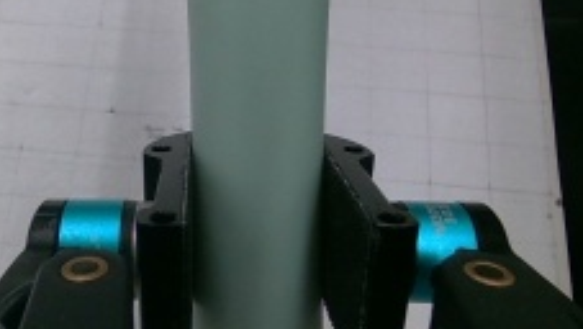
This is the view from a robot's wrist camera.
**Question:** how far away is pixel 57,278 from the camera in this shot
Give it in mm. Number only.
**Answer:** 65

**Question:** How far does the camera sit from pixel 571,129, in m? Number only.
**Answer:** 0.352

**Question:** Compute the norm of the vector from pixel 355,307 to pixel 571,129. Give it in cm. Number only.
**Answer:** 31.5

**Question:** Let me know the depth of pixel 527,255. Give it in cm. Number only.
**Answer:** 23.2

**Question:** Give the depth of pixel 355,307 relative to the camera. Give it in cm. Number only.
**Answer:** 7.9

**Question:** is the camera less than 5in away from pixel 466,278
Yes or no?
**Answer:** yes

